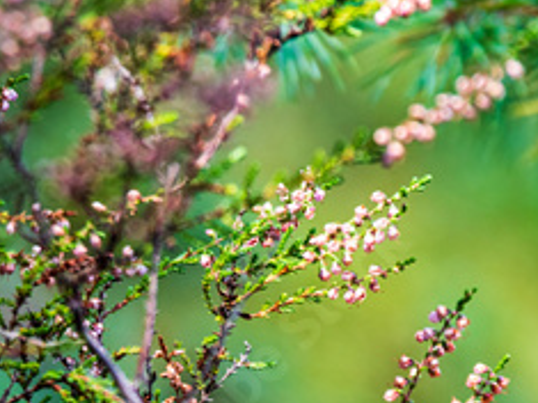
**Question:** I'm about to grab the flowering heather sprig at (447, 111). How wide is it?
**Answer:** approx. 0.3 inches

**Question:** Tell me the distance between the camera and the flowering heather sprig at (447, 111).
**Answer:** approx. 13.7 inches

